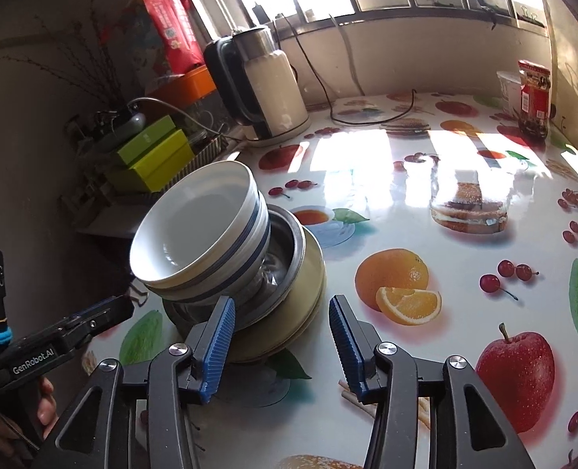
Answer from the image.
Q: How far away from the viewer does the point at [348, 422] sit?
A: 128 mm
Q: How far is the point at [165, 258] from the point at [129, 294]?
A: 196 mm
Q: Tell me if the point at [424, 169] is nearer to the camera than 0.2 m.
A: no
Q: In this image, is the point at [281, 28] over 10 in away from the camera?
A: yes
